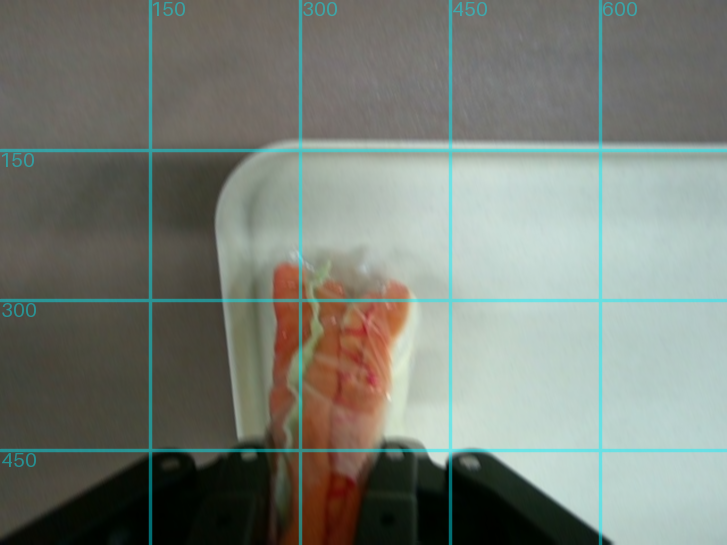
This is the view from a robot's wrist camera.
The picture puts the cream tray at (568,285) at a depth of 8 inches.
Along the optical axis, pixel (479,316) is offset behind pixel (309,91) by 1 inch.
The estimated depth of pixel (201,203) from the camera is 7 inches.
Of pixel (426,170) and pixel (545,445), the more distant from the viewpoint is pixel (545,445).
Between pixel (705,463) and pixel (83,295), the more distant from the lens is pixel (705,463).
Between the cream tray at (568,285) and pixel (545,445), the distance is 3 inches.
